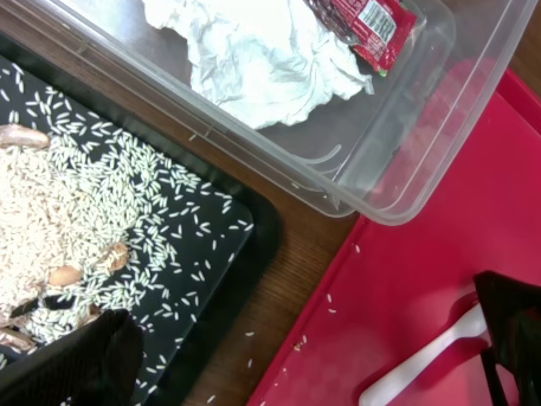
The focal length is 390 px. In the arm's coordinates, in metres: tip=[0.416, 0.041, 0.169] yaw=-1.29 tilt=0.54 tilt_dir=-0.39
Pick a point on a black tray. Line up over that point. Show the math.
Black tray: at (246, 247)
Where the gripper would land: (232, 232)
Offset right in the picture ≈ 0.010 m
Offset up in the picture ≈ -0.011 m
Picture right, in the arm's axes = (cos(yaw), sin(yaw)) = (cos(-1.29), sin(-1.29)) = (0.277, -0.961)
Picture up, in the arm's axes = (-sin(yaw), cos(yaw)) = (0.961, 0.277)
Move = offset right * picture right + offset up * picture up = 0.010 * (0.277, -0.961) + (-0.011) * (0.961, 0.277) = (-0.008, -0.013) m
Target = tip + move = (0.416, 0.041) + (-0.008, -0.013) = (0.408, 0.028) m
Length of the move = sqrt((-0.008)^2 + (-0.013)^2) = 0.015 m
Lined up already (within 0.02 m)? 0.015 < 0.02, so yes
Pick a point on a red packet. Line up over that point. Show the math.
Red packet: at (378, 17)
Where the gripper would land: (232, 232)
Offset right in the picture ≈ 0.098 m
Offset up in the picture ≈ 0.151 m
Picture right, in the arm's axes = (cos(yaw), sin(yaw)) = (cos(-1.29), sin(-1.29)) = (0.277, -0.961)
Picture up, in the arm's axes = (-sin(yaw), cos(yaw)) = (0.961, 0.277)
Move = offset right * picture right + offset up * picture up = 0.098 * (0.277, -0.961) + 0.151 * (0.961, 0.277) = (0.172, -0.052) m
Target = tip + move = (0.416, 0.041) + (0.172, -0.052) = (0.588, -0.011) m
Length of the move = sqrt(0.172^2 + (-0.052)^2) = 0.180 m
Lined up already (within 0.02 m)? 0.180 >= 0.02, so no
